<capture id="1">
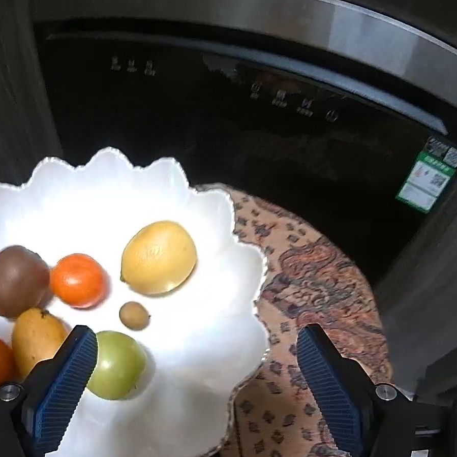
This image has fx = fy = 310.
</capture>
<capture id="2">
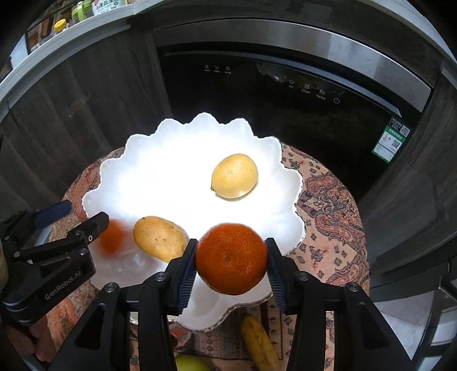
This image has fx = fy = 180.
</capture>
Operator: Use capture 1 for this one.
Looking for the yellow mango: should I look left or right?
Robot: left
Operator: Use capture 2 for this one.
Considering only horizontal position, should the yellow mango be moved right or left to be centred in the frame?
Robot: right
